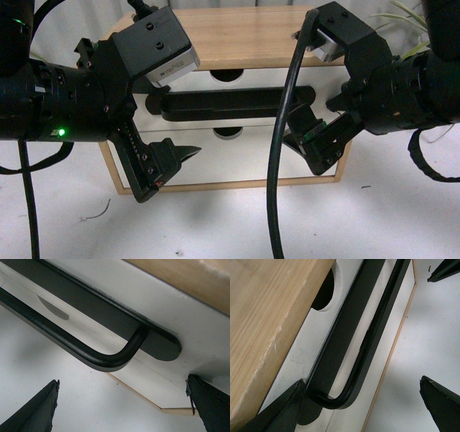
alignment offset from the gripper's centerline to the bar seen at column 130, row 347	right: 0.6 cm; up: 2.9 cm
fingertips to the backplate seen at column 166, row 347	right: 2.5 cm; up: 2.7 cm; back: 0.5 cm
